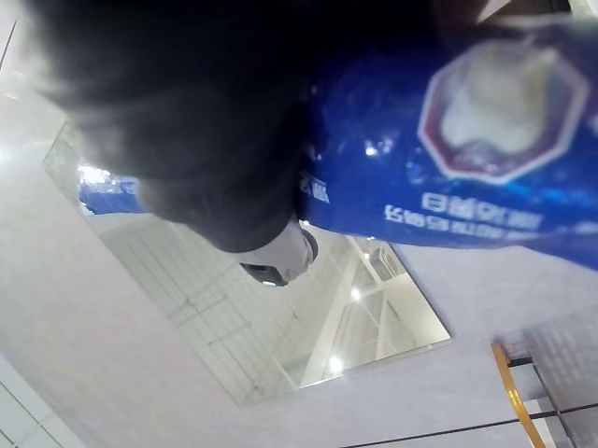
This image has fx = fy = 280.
Q1. I wonder if the point at (370,133) is further away from the camera than the point at (449,375).
A1. nope

Q2. I wonder if the point at (132,402) is further away from the camera than the blue tube located at (467,186).
A2. yep

Q3. I wonder if the point at (87,412) is further away from the camera than the point at (64,324).
A3. yep

Q4. how far away is the point at (165,346) from the camera in this shot
A4. roughly 77.3 cm

Q5. Estimate the camera's range to the point at (176,421).
A5. roughly 88.3 cm

Q6. Give the 3D distance separating the blue tube located at (467,186) and the point at (449,375).
A6. roughly 59.5 cm

Q7. Please determine how far apart the point at (64,324) and the point at (370,133) are.
A7. roughly 116.9 cm

